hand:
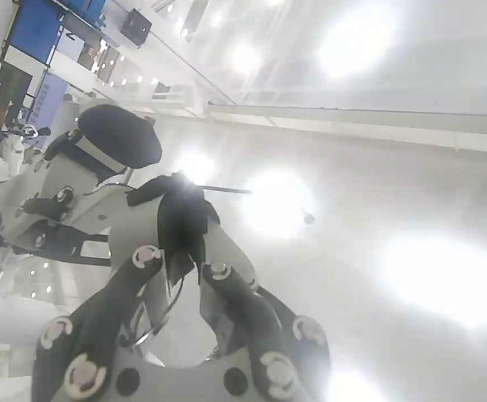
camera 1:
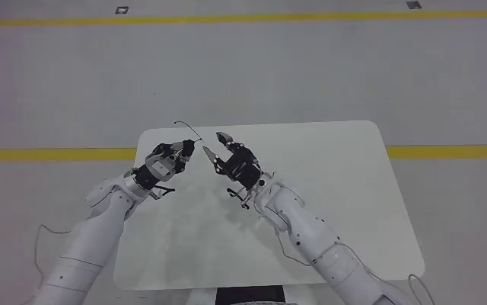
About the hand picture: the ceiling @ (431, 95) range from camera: 3.6 m.
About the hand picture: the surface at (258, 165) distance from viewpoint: 4.8 m.
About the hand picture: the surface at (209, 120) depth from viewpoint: 5.6 m.
